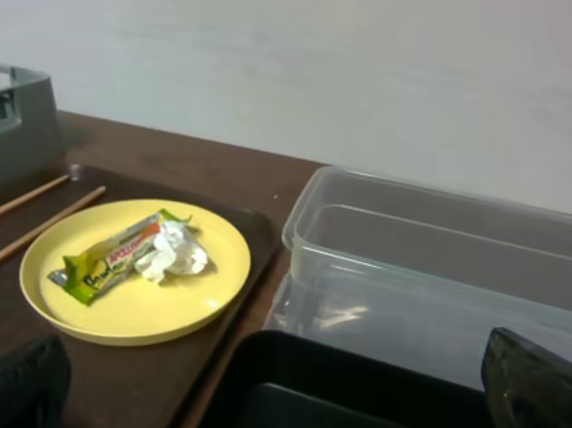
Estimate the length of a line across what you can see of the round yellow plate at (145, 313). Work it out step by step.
Physical size ≈ 18.3 cm
Opposite edges: (21, 272), (248, 272)
Size in pixels = 248 − 21 = 227 px
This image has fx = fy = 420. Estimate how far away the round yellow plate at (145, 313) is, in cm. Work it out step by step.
Distance from the camera = focal length × physical size / size in pixels = 420 × 18.3 / 227 = 33.9 cm
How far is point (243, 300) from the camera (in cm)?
35.0
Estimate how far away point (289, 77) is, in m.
0.582
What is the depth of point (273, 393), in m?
0.280
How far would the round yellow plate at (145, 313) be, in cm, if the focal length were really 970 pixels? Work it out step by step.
Distance from the camera = focal length × physical size / size in pixels = 970 × 18.3 / 227 = 78.2 cm
